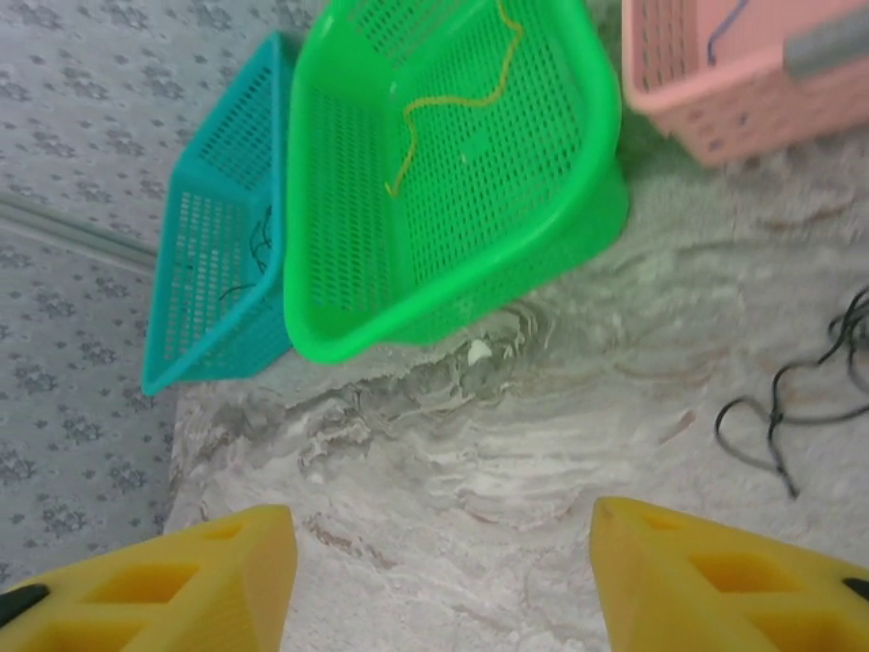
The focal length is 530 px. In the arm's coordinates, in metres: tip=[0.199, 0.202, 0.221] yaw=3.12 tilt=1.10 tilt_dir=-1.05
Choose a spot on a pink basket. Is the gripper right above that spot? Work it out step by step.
Pink basket: at (785, 82)
Where the gripper would land: (786, 543)
Error right in the picture ≈ 0.062 m
Error up in the picture ≈ 0.174 m
Picture right, in the arm's axes = (cos(yaw), sin(yaw)) = (cos(3.12), sin(3.12)) = (-1.000, 0.022)
Picture up, in the arm's axes = (-sin(yaw), cos(yaw)) = (-0.022, -1.000)
Move = error right × picture right + error up × picture up = 0.062 × (-1.000, 0.022) + 0.174 × (-0.022, -1.000) = (-0.066, -0.173) m
Target = tip + move = (0.199, 0.202) + (-0.066, -0.173) = (0.133, 0.029) m
Length of the move = √((-0.066)² + (-0.173)²) = 0.185 m
Lined up (within 0.02 m)? 0.185 ≥ 0.02, so no
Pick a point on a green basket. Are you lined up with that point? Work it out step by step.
Green basket: at (511, 197)
Where the gripper would land: (786, 543)
Error right in the picture ≈ -0.116 m
Error up in the picture ≈ 0.243 m
Picture right, in the arm's axes = (cos(yaw), sin(yaw)) = (cos(3.12), sin(3.12)) = (-1.000, 0.022)
Picture up, in the arm's axes = (-sin(yaw), cos(yaw)) = (-0.022, -1.000)
Move = error right × picture right + error up × picture up = -0.116 × (-1.000, 0.022) + 0.243 × (-0.022, -1.000) = (0.111, -0.246) m
Target = tip + move = (0.199, 0.202) + (0.111, -0.246) = (0.310, -0.044) m
Length of the move = √(0.111² + (-0.246)²) = 0.270 m
Lined up (within 0.02 m)? 0.270 ≥ 0.02, so no
